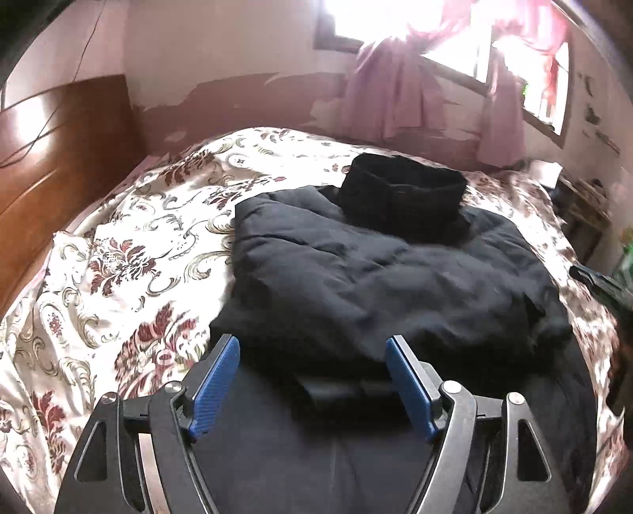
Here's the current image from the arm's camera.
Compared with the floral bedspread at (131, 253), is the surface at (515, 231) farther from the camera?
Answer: No
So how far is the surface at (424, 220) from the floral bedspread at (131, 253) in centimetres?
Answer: ~55.8 centimetres
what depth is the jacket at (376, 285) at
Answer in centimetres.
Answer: The depth is 21.3 centimetres.
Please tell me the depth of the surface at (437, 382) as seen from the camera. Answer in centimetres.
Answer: About 7.3 centimetres from the camera.
